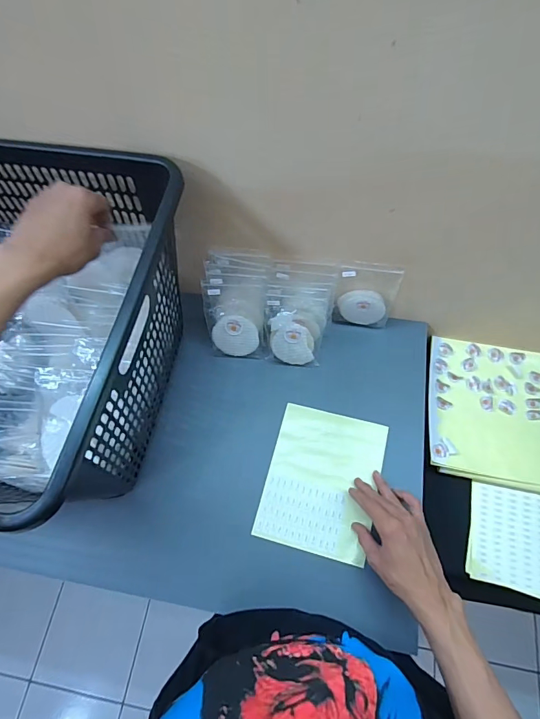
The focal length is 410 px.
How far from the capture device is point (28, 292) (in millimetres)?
387

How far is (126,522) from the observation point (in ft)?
2.09

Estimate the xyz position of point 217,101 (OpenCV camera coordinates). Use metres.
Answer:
(-0.087, -0.432, 0.700)

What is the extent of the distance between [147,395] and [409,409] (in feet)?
1.34

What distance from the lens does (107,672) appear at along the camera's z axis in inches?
58.78

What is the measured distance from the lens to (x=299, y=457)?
2.111 feet

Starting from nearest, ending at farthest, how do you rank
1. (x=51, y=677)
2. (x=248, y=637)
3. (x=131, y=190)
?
1. (x=248, y=637)
2. (x=131, y=190)
3. (x=51, y=677)

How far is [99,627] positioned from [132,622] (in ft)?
0.38

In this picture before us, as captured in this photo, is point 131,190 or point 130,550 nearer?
point 131,190

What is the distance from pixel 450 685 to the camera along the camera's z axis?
426 mm

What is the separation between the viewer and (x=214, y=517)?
65.9 centimetres

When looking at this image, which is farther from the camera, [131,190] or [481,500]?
[481,500]

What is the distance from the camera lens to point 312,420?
0.67 meters

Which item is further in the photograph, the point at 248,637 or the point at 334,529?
the point at 334,529

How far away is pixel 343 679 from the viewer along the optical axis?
1.100 ft

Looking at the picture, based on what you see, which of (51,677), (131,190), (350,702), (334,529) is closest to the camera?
(350,702)

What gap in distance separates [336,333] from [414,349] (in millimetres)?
134

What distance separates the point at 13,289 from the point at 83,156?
22.7 centimetres

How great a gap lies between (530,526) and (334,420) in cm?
35.2

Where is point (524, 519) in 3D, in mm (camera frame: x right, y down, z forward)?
(409, 257, 654)

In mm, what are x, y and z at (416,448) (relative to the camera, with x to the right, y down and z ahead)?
(228, 139, 638)

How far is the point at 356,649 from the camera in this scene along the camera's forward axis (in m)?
0.45

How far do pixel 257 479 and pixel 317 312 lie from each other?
0.29 m
